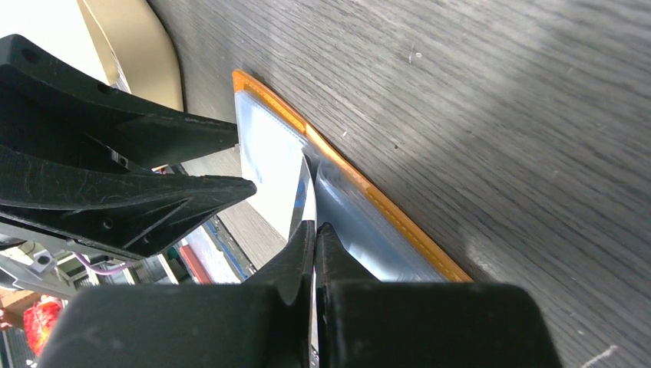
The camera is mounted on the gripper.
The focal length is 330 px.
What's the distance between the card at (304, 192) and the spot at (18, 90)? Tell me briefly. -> That's roughly 14.2 cm.
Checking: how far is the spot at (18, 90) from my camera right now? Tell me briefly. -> 15.2 cm or so.
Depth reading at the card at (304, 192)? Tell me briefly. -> Looks like 17.1 cm.
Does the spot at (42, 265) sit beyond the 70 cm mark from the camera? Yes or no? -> Yes
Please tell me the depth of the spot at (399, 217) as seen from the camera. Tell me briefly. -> 12.9 cm from the camera.
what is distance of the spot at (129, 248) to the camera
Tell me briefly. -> 18.3 cm from the camera.
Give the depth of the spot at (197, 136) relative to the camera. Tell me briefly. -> 20.3 cm from the camera.
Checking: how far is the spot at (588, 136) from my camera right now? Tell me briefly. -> I'd say 6.9 cm.
